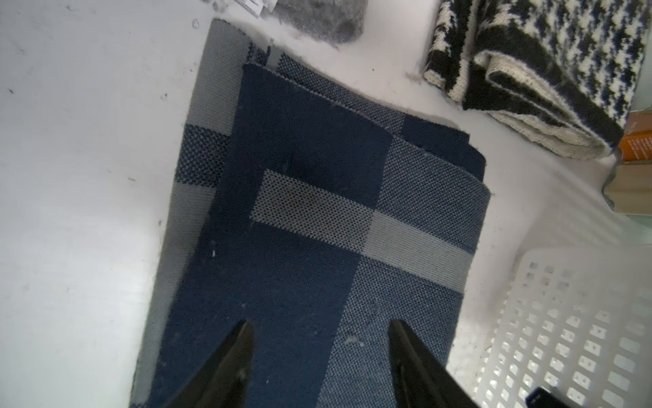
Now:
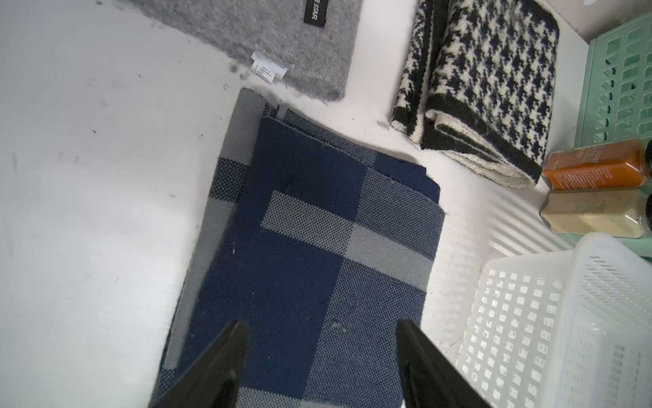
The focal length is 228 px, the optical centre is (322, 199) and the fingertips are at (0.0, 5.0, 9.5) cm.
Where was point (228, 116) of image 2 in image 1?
[196, 63]
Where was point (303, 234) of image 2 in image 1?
[308, 227]
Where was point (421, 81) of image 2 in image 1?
[468, 13]
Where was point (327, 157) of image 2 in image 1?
[339, 122]
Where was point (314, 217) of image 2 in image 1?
[322, 205]
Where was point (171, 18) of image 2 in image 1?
out of view
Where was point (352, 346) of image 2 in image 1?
[371, 362]
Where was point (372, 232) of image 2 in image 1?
[398, 222]
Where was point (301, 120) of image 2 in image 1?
[302, 70]
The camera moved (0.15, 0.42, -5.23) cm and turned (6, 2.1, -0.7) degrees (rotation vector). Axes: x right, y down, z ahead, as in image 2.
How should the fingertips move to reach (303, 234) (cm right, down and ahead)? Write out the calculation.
Match in image 1: (308, 227)
Lens distortion: small
Corrected for the turn = (308, 227) rotated by (-6, -2.1, 0.7) degrees = (299, 252)
Parallax in y = 252 - 234 = 18 px
Pixels from centre = 252 - 199 = 53 px
Depth = (focal length × move down - pixels from centre × move ahead) / parallax = (228 × 0.42 - 53 × (-5.23)) / 18 = (95.76 - (-277.19)) / 18 = 372.95 / 18 = 20.7 cm
Right of the camera ≈ -1.7 cm
Down from the camera ≈ 3.0 cm
From the fingertips = (right, down, depth) - fingertips = (-1.7, 3.0, 20.7) - (0.0, 5.0, 9.5) = (-1.7, -2.0, 11.2) cm
Between the fingers? no
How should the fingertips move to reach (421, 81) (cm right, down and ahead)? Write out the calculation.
Match in image 1: (468, 13)
Lens distortion: small
Corrected for the turn = (468, 13) rotated by (-6, -2.1, 0.7) degrees = (448, 55)
Parallax in x = 448 - 421 = 27 px
Pixels from centre = 448 - 322 = 126 px
Depth = (focal length × move right - pixels from centre × move ahead) / parallax = (228 × 0.15 - 126 × (-5.23)) / 27 = (34.2 - (-658.98)) / 27 = 693.18 / 27 = 25.7 cm
Right of the camera ≈ 11.2 cm
Down from the camera ≈ -12.4 cm
From the fingertips = (right, down, depth) - fingertips = (11.2, -12.4, 25.7) - (0.0, 5.0, 9.5) = (11.2, -17.4, 16.2) cm
Between the fingers? no
